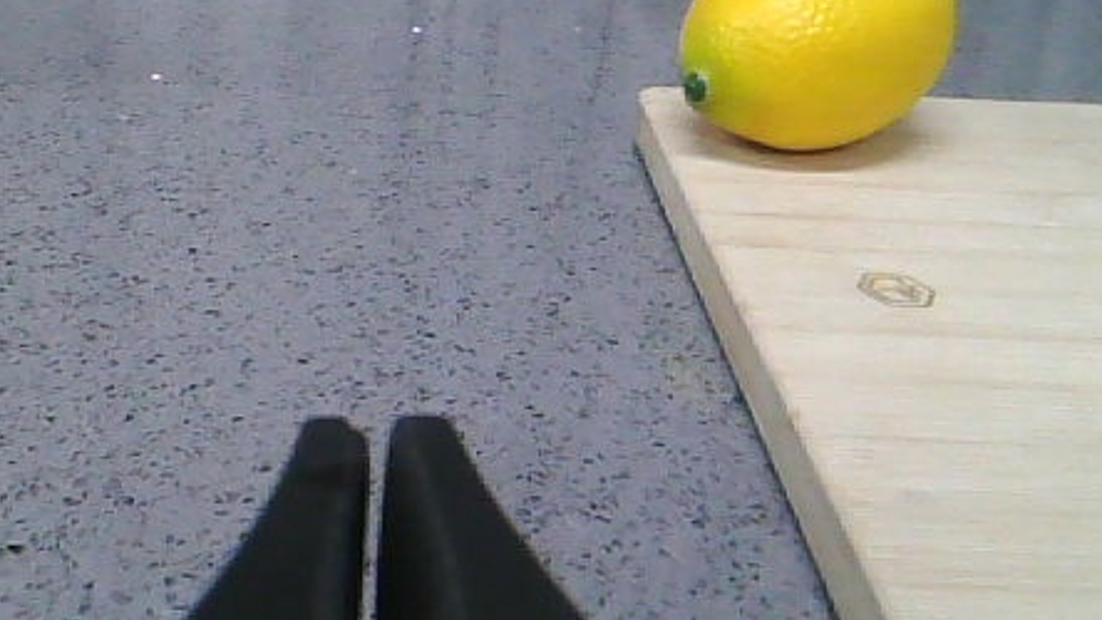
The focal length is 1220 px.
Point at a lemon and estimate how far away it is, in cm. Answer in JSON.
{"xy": [820, 33], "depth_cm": 34.4}
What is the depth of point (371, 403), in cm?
28.3
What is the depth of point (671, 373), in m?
0.297
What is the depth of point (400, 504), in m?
0.095
